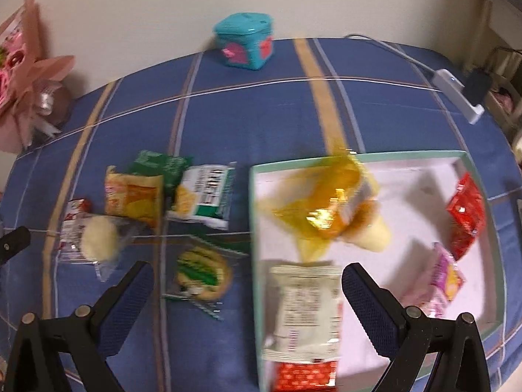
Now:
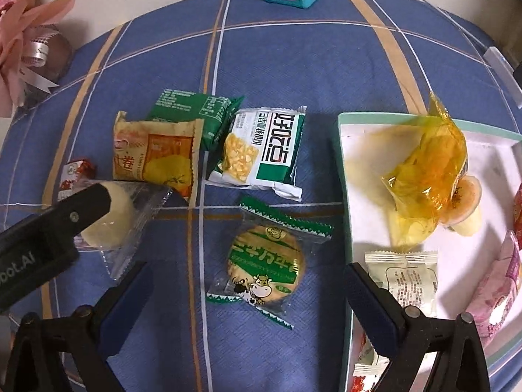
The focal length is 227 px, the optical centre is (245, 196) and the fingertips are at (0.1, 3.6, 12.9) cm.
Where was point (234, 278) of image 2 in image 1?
[179, 282]
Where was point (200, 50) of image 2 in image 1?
[170, 114]
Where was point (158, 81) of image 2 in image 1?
[139, 140]
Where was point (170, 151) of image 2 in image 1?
[142, 197]
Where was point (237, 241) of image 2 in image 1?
[181, 257]
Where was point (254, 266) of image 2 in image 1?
[192, 273]
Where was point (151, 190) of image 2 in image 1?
[131, 223]
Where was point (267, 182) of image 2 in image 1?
[201, 217]
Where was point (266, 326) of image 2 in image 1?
[205, 320]
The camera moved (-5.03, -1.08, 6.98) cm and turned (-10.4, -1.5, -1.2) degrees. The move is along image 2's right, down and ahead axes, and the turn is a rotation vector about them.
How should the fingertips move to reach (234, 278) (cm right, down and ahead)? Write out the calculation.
Same point in image 1: (179, 282)
Lens distortion: too large to triangulate
Estimated depth ≈ 13.7 cm
Right of the camera ≈ -0.7 cm
Down from the camera ≈ 5.2 cm
Offset = (right, down, depth) - fingertips = (-0.7, 5.2, 13.7) - (0.1, 3.6, 12.9) = (-0.8, 1.6, 0.8) cm
Is that point where the fingertips would close? maybe
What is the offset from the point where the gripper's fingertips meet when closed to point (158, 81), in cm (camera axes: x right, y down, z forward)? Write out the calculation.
Same point in image 1: (139, 140)
Lens distortion: too large to triangulate
Estimated depth ≈ 22.1 cm
Right of the camera ≈ -10.0 cm
Down from the camera ≈ -13.1 cm
Offset = (right, down, depth) - fingertips = (-10.0, -13.1, 22.1) - (0.1, 3.6, 12.9) = (-10.1, -16.7, 9.2) cm
Is that point where the fingertips would close? no
